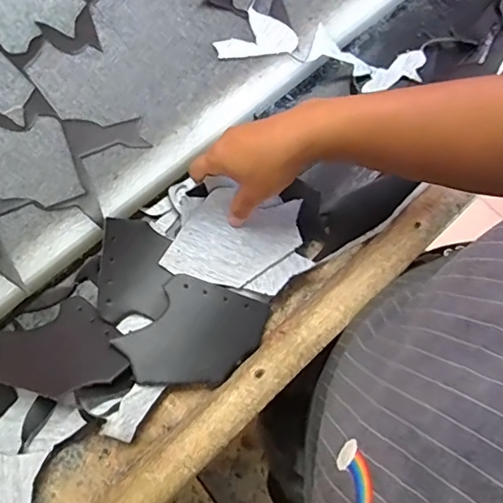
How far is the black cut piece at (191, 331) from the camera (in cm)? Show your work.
Endpoints: (113, 341), (260, 341)
Real size ≈ 13.7 cm
Size in pixels = 260 - 113 = 147 px
Focal length ≈ 510 px
Distance from the camera = focal length × real size / size in pixels = 510 × 13.7 / 147 = 47.5 cm
